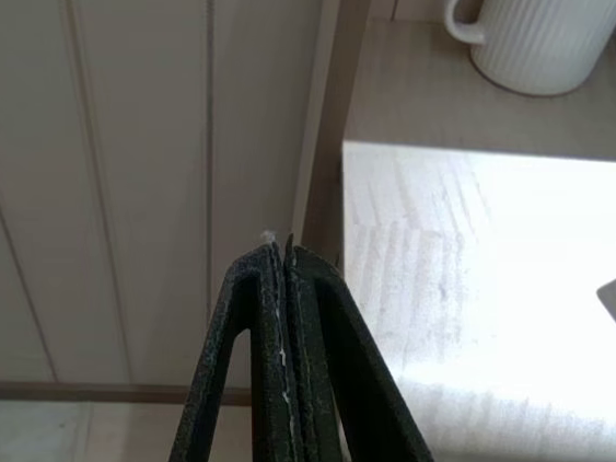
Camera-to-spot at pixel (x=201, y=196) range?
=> 820 mm.
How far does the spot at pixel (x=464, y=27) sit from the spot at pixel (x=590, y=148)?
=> 128 mm.
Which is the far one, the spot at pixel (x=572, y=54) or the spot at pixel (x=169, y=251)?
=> The spot at pixel (x=169, y=251).
